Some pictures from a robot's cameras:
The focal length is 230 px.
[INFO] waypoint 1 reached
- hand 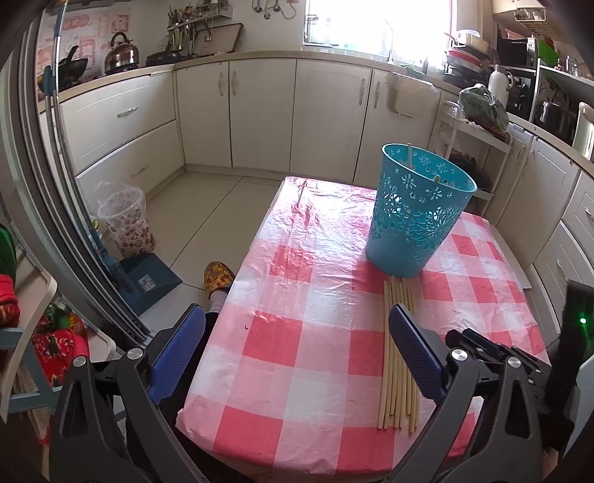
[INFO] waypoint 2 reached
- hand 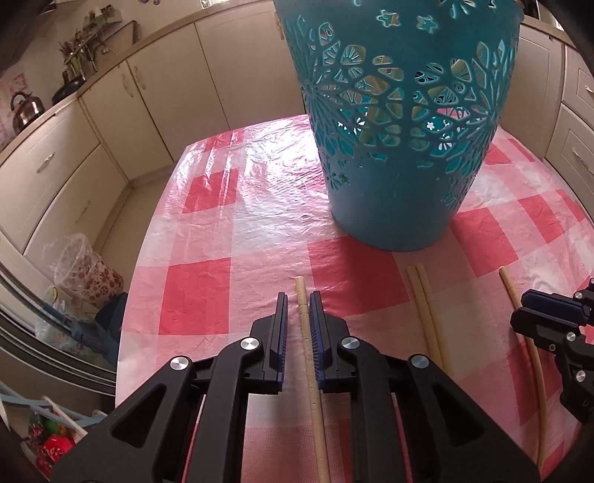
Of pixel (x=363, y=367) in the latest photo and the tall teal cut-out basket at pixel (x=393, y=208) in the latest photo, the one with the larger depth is the tall teal cut-out basket at pixel (x=393, y=208) in the latest photo.
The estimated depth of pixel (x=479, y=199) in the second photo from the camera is 0.153 m.
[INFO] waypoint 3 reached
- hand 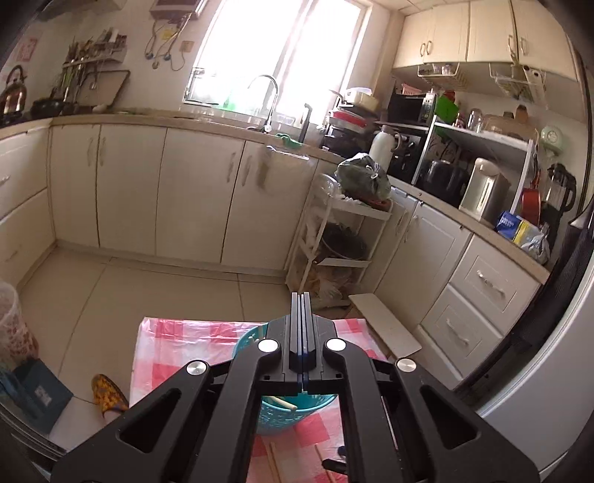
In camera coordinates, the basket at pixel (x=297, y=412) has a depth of 0.180 m.
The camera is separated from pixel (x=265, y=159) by 0.948 m.
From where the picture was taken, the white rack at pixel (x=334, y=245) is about 1.141 m away.
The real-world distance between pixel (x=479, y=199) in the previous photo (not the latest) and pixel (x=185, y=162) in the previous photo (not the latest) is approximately 0.323 m.
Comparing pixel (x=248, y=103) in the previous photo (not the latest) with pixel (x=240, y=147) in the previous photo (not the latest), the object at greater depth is pixel (x=248, y=103) in the previous photo (not the latest).
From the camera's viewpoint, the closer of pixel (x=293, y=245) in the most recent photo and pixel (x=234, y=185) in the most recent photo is pixel (x=234, y=185) in the most recent photo.
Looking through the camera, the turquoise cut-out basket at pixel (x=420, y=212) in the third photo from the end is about 0.225 m away.
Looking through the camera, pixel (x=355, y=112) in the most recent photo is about 1.283 m away.
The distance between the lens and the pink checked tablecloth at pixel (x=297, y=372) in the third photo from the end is 0.199 m.
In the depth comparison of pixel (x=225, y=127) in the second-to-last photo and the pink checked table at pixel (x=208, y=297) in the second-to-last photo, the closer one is the pink checked table at pixel (x=208, y=297) in the second-to-last photo.
